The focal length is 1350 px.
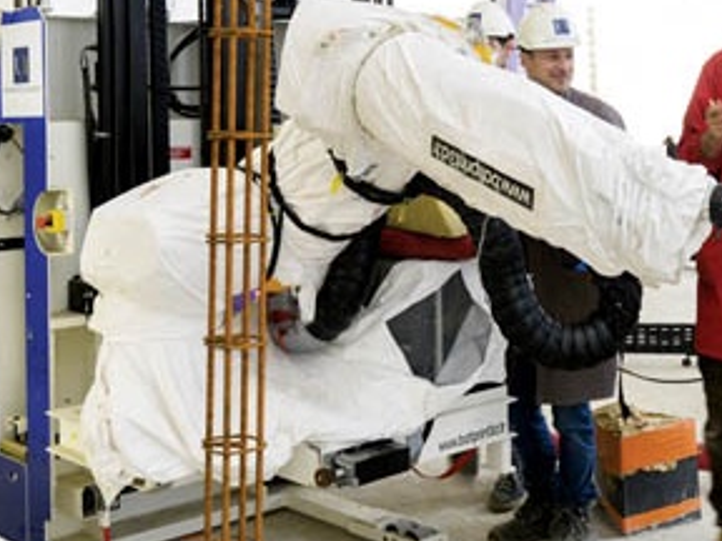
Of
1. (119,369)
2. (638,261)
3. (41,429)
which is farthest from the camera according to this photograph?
(41,429)

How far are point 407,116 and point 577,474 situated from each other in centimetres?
160

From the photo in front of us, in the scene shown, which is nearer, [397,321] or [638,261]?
[638,261]

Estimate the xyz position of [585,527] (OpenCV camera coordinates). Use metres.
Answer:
(0.64, 0.73, 3.81)

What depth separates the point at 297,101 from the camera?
2.78 m

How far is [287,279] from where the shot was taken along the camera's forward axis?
3.16 m

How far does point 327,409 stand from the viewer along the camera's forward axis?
3.19 meters

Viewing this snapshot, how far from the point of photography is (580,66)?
13563 mm

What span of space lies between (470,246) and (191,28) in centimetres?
116

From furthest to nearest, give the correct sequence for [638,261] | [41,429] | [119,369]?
[41,429] → [119,369] → [638,261]

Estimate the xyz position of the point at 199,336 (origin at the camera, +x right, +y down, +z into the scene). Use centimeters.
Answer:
(-36, 15, 311)

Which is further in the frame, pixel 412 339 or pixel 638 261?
pixel 412 339

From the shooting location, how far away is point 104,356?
10.1 ft

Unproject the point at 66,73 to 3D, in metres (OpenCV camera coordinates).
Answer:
(-0.83, -0.56, 3.90)

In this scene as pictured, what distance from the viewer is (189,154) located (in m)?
4.02

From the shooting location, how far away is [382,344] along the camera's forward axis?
3.34m

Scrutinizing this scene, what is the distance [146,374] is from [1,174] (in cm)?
94

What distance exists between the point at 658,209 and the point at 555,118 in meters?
0.25

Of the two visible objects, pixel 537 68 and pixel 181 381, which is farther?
pixel 537 68

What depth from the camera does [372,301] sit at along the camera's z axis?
3.34 meters

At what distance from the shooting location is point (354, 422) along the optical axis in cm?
319

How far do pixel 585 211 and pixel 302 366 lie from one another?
1.02 meters

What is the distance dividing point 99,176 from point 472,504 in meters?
1.61
